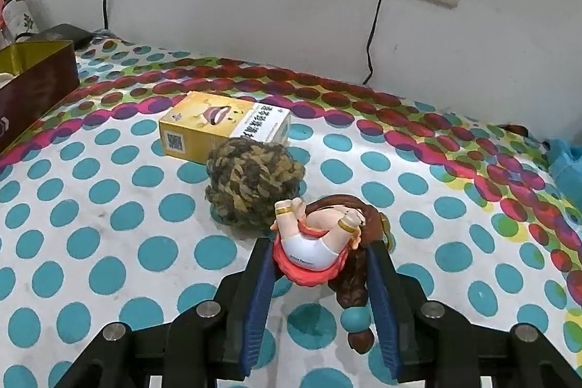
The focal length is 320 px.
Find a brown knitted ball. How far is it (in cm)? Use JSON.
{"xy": [253, 176], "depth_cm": 15.4}
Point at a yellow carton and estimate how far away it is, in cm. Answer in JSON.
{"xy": [204, 119], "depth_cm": 21.4}
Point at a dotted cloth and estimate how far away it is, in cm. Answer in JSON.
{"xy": [85, 230], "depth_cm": 15.9}
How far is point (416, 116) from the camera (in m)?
0.323
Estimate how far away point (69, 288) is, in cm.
12.8
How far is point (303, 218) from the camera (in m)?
0.119
